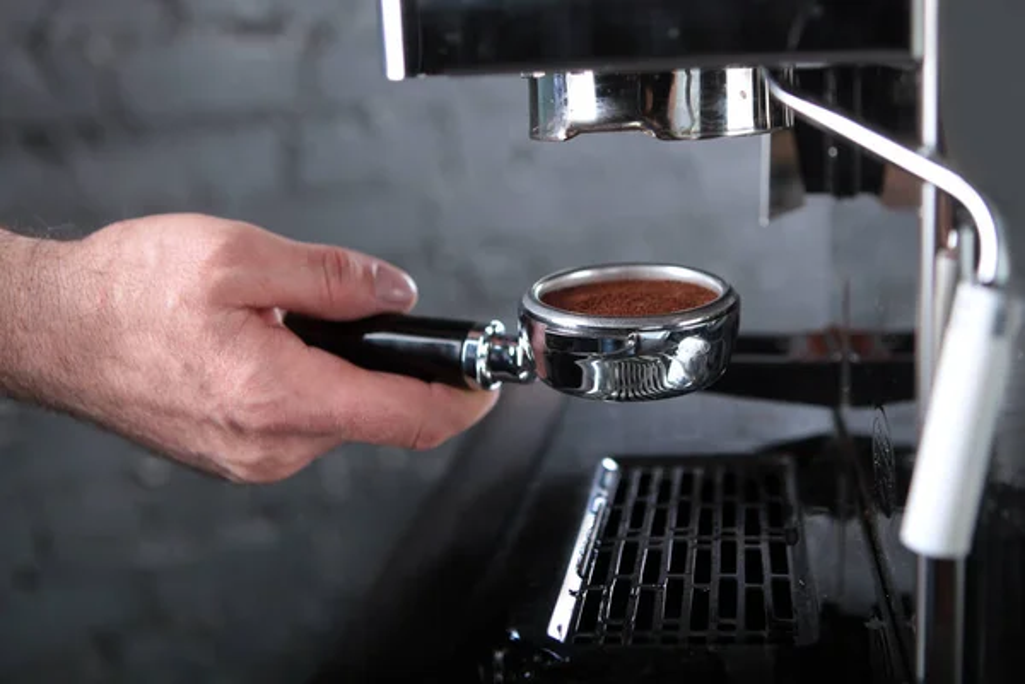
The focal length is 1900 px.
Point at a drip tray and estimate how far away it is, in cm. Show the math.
Location: (689, 558)
Endpoints: (566, 575), (802, 544)
Apparent span = sqrt((802 - 566)**2 + (575 - 544)**2) = 238 px
Actual span ~ 8.6 cm
Depth = focal length * actual span / apparent span = 1900 * 8.6 / 238 = 68.7 cm
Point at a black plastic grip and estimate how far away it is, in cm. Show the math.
Location: (393, 344)
Endpoints: (286, 325), (462, 354)
Apparent span = sqrt((462 - 286)**2 + (354 - 325)**2) = 178 px
Actual span ~ 6.7 cm
Depth = focal length * actual span / apparent span = 1900 * 6.7 / 178 = 71.5 cm
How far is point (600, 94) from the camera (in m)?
0.59
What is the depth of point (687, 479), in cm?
77.1
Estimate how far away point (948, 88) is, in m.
0.51
